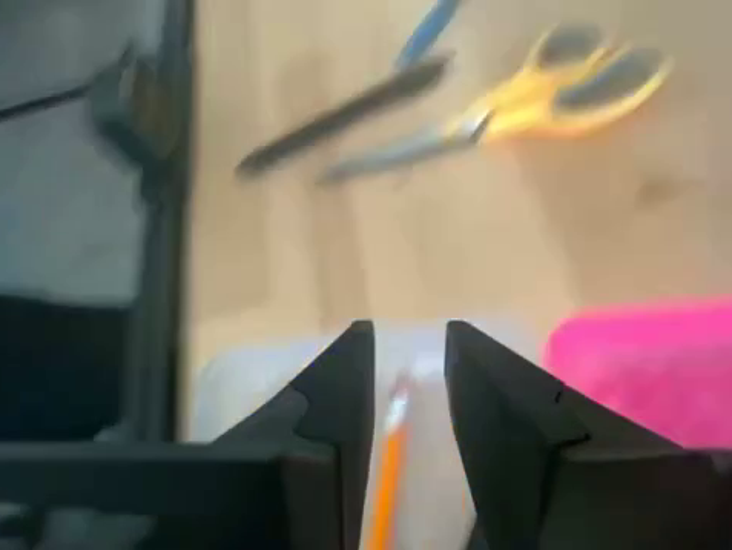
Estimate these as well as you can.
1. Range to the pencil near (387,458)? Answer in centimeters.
20.4 centimeters
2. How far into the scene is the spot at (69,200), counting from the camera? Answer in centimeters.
156.2 centimeters
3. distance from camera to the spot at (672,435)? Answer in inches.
7.3 inches
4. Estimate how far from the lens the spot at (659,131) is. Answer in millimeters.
254 millimeters
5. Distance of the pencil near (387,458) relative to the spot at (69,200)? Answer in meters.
1.686 meters
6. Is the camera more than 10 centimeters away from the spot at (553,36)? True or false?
true
